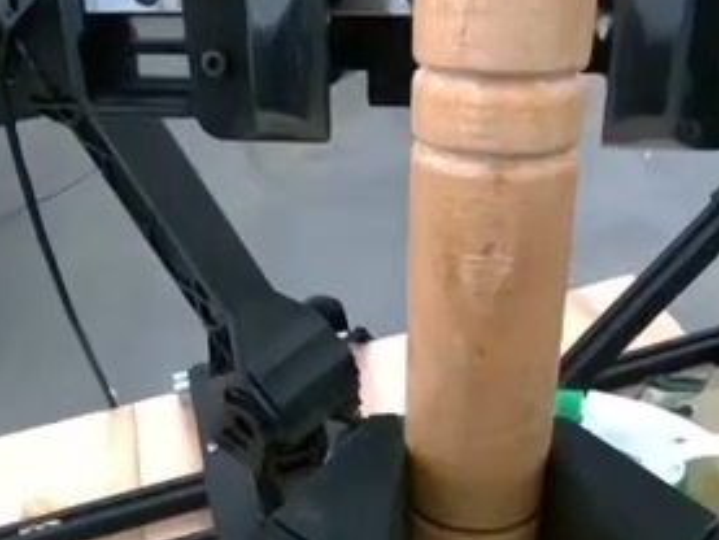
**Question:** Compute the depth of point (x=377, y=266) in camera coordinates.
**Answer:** 229.2 cm

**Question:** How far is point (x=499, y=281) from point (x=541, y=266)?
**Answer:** 0.4 cm

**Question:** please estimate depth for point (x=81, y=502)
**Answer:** 62.9 cm

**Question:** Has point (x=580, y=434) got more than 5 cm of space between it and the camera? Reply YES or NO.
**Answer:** YES

